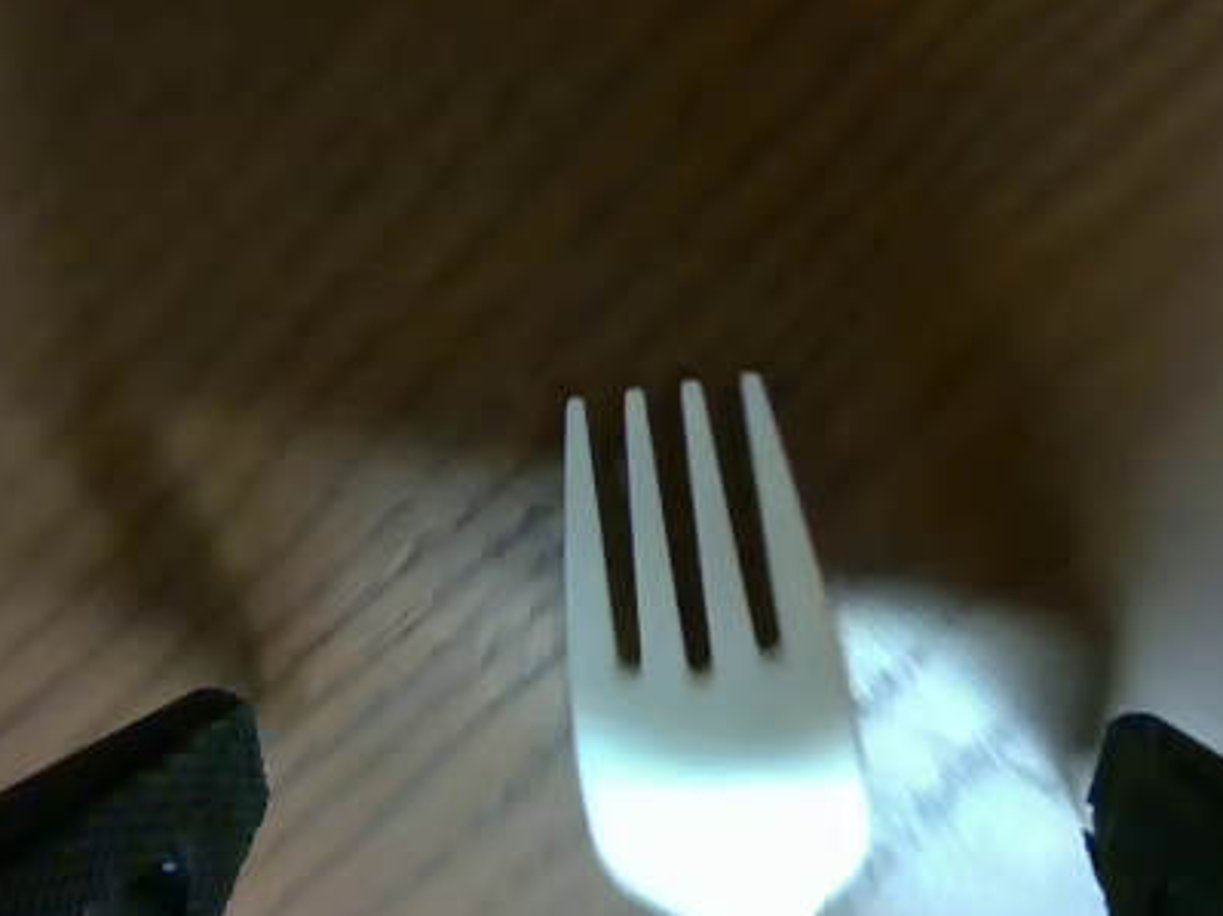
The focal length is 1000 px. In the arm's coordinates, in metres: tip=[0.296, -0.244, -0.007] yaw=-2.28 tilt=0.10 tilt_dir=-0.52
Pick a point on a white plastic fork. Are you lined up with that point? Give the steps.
White plastic fork: pixel (715, 749)
Where the gripper would land: (666, 783)
Offset right in the picture ~ 0.005 m
Offset up in the picture ~ 0.008 m
Picture right, in the arm's axes = (cos(yaw), sin(yaw)) = (cos(-2.28), sin(-2.28)) = (-0.651, -0.759)
Picture up, in the arm's axes = (-sin(yaw), cos(yaw)) = (0.759, -0.651)
Move = offset right * picture right + offset up * picture up = 0.005 * (-0.651, -0.759) + 0.008 * (0.759, -0.651) = (0.003, -0.009) m
Goal = tip + move = (0.296, -0.244) + (0.003, -0.009) = (0.299, -0.253) m
Distance to move = sqrt(0.003**2 + (-0.009)**2) = 0.009 m
Lined up (within 0.02 m)? 0.009 < 0.02, so yes
